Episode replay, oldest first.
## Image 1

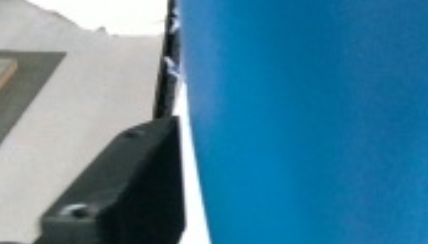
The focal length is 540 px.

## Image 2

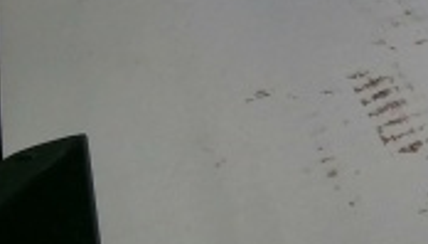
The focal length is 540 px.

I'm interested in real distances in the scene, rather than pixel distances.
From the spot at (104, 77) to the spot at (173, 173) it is 0.09 m.
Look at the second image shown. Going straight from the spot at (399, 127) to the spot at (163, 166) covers 0.15 m.
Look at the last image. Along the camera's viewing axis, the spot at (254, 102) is 0.35 m out.
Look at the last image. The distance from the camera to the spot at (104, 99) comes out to 0.36 m.
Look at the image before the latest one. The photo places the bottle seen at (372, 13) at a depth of 0.04 m.
